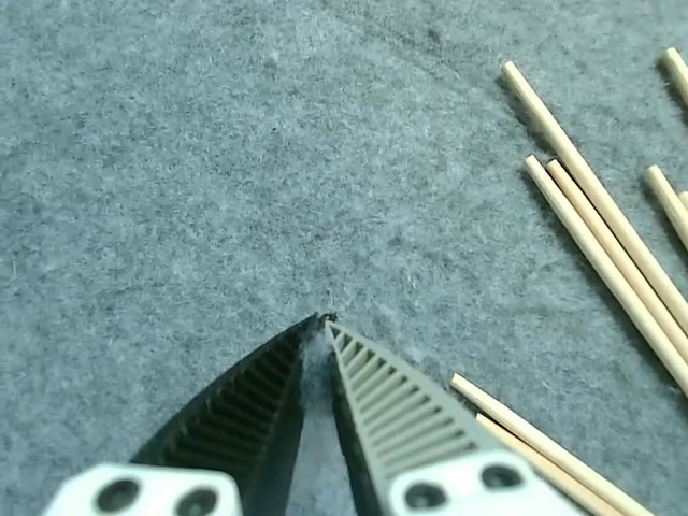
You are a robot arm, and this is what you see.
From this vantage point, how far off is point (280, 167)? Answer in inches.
7.0 in from the camera.
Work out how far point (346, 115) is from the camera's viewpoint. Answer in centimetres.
Estimated at 18.0 cm.
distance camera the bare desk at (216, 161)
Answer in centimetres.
It's 18.0 cm away.
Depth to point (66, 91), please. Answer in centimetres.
Maybe 18.9 cm.
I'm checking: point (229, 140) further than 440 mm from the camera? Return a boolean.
false
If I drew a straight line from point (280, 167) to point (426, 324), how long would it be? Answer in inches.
The distance is about 3.0 in.
